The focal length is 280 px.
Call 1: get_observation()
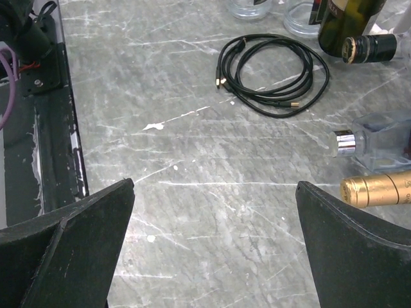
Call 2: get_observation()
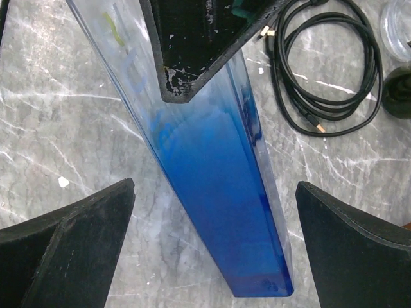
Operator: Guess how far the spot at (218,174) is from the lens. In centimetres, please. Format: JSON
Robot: {"result_cm": 16.7}
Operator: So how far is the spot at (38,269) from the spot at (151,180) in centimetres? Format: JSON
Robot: {"result_cm": 22.5}
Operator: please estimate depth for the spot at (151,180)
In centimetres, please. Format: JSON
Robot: {"result_cm": 30.3}
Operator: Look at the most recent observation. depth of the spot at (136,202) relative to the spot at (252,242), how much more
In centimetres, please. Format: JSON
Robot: {"result_cm": 10.0}
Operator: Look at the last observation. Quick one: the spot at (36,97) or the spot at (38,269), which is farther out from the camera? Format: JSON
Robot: {"result": "spot at (36,97)"}
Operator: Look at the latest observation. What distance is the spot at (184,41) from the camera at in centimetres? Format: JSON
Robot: {"result_cm": 10.9}
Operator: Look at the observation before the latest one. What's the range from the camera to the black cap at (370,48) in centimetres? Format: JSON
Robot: {"result_cm": 28.2}
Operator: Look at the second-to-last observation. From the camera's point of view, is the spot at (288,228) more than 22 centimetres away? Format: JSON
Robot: {"result": true}
